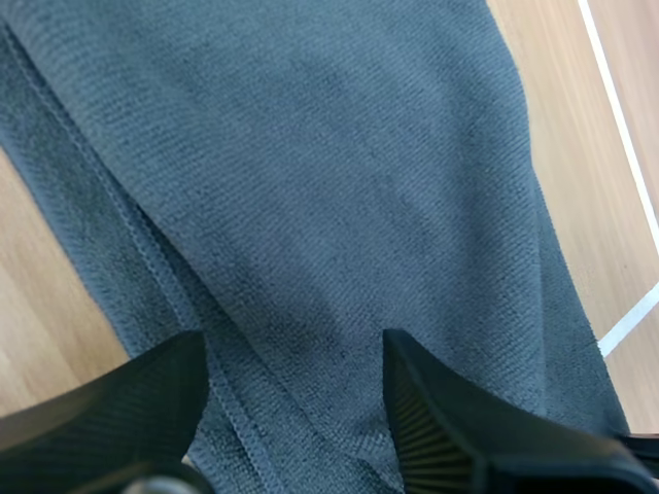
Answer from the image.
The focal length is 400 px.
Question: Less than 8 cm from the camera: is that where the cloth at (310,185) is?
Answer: Nope

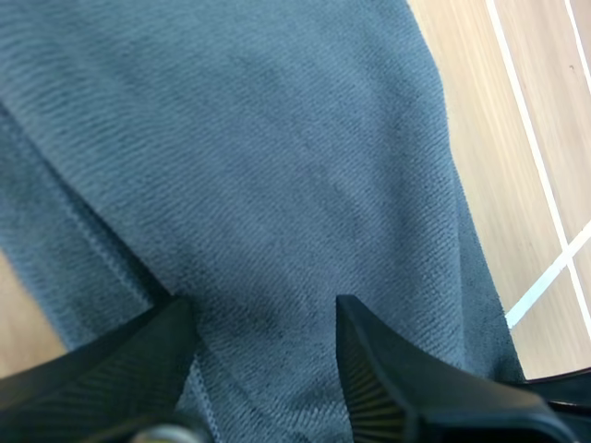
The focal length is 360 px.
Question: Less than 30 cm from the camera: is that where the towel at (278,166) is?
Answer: Yep

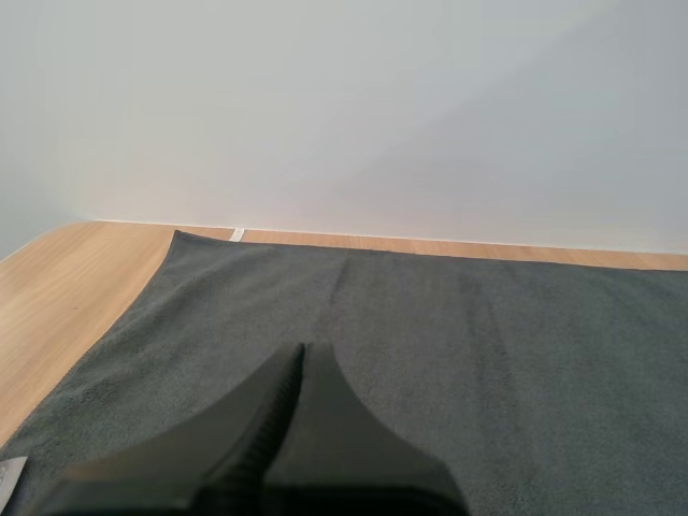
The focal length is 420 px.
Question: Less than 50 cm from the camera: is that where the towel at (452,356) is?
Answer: Yep

